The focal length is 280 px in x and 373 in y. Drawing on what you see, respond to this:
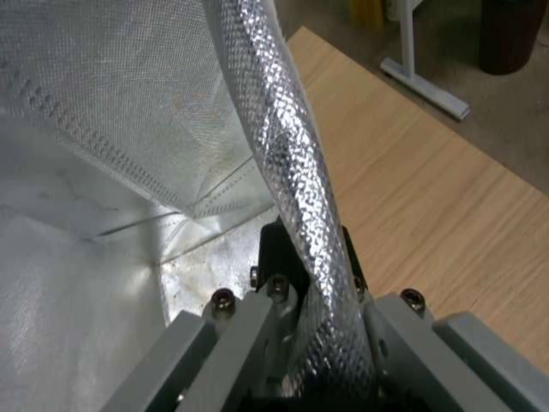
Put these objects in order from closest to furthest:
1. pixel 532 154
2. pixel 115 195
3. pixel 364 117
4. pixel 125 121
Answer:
pixel 125 121, pixel 115 195, pixel 364 117, pixel 532 154

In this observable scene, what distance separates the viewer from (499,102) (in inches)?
42.60

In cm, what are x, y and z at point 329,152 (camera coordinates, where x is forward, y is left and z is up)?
(42.6, -8.5, 6.3)

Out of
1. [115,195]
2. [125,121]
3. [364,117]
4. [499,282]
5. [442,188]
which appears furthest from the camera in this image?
[364,117]

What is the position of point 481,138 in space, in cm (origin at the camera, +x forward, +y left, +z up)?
(104.7, -79.1, 19.7)

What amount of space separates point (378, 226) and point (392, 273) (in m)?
0.049

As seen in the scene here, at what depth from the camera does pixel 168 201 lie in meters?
0.236

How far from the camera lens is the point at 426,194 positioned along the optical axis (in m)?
0.330

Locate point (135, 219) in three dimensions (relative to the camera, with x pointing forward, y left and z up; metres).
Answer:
(0.239, 0.120, -0.008)

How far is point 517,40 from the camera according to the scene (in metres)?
1.037

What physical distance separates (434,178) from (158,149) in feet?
1.011

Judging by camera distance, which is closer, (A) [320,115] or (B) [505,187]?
(B) [505,187]

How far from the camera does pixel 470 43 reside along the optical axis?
1.270m

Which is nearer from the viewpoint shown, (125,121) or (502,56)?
(125,121)

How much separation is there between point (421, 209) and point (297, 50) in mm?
379

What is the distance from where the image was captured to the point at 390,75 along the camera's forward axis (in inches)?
55.60

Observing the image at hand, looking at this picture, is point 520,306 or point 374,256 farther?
point 374,256

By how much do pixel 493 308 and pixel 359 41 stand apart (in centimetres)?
165.2

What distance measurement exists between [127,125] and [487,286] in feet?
1.071

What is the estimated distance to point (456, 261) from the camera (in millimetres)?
286

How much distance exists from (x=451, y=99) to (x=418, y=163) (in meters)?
1.031

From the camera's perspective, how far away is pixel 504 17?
39.81 inches

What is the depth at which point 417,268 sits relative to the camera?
302 millimetres
